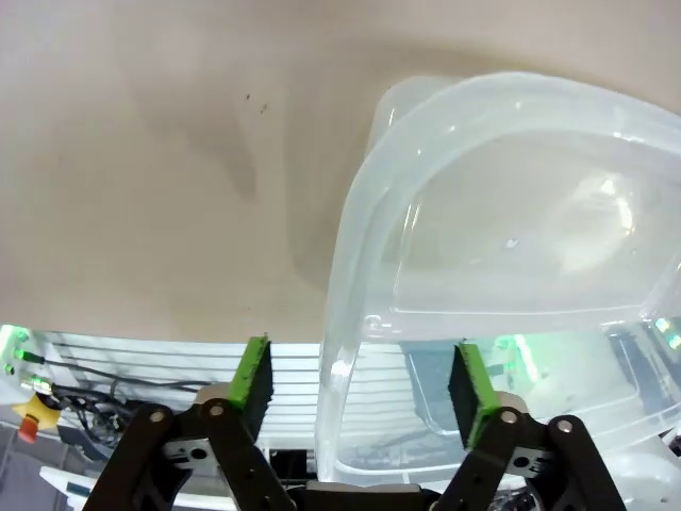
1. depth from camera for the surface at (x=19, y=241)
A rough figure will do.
about 17 cm
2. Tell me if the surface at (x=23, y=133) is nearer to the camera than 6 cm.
no
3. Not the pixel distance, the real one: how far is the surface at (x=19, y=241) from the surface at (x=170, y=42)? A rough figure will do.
about 14 cm
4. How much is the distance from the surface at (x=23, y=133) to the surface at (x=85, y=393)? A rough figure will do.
about 50 cm
